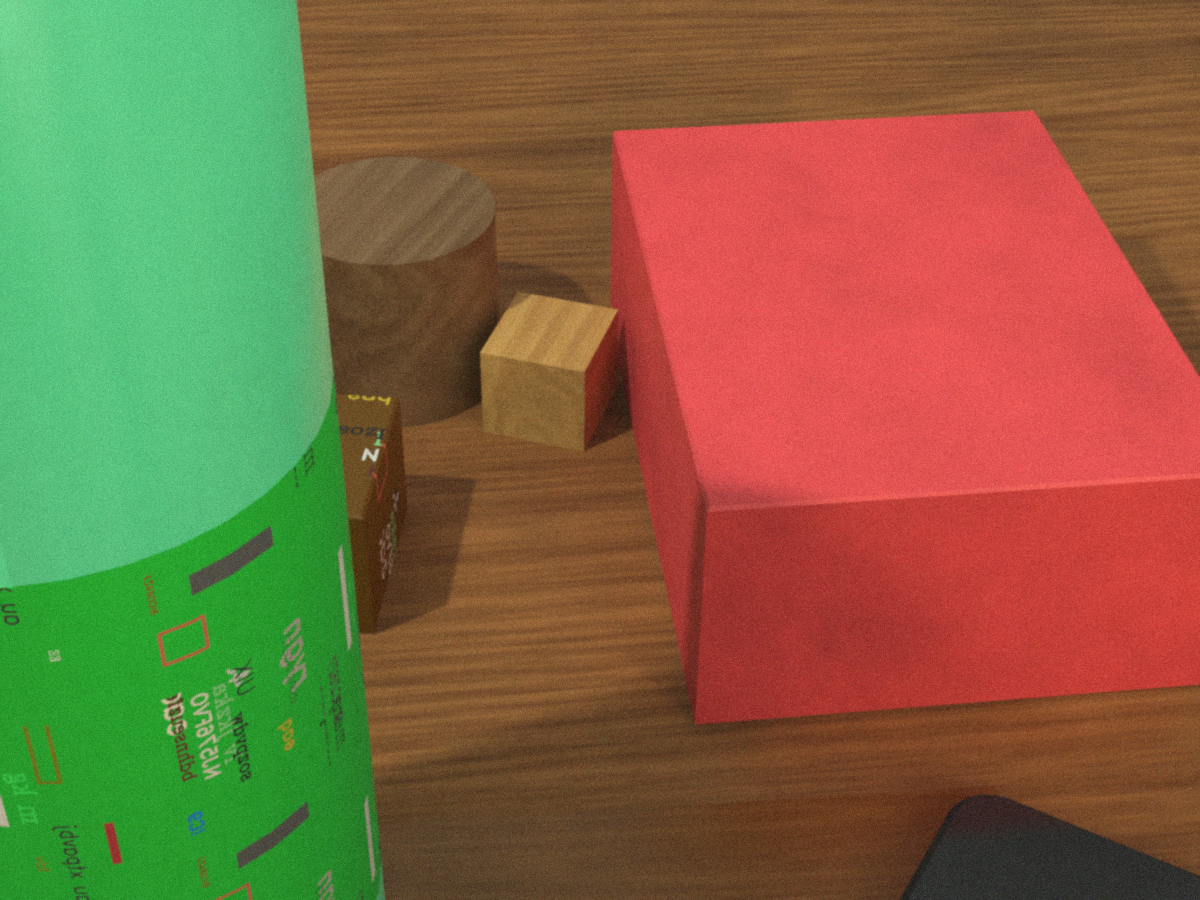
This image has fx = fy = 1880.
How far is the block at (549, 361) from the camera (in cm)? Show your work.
Physical size ≈ 4.2 cm
Edge pixels: (535, 441), (561, 299)
Size in the image = √((561 - 535)² + (441 - 299)²) = 144 px
Distance from the camera = focal length × physical size / size in the image = 1880 × 4.2 / 144 = 54.8 cm
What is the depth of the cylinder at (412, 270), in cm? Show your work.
Physical size ≈ 7.8 cm
Edge pixels: (401, 157), (427, 423)
Size in the image = √((427 - 401)² + (423 - 157)²) = 267 px
Distance from the camera = focal length × physical size / size in the image = 1880 × 7.8 / 267 = 54.9 cm
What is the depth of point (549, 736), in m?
0.445
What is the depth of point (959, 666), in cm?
44.6
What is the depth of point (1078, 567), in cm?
43.0
